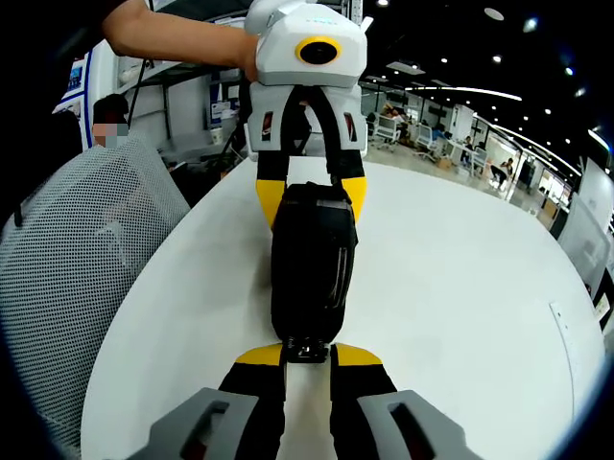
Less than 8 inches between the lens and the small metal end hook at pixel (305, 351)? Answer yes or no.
Yes
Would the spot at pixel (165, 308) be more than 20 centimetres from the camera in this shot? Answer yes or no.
No
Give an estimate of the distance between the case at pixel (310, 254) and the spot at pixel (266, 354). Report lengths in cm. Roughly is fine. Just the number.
6
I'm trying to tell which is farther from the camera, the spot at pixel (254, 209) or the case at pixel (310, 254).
spot at pixel (254, 209)
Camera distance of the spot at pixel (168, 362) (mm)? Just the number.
103
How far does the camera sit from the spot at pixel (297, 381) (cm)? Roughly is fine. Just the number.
11
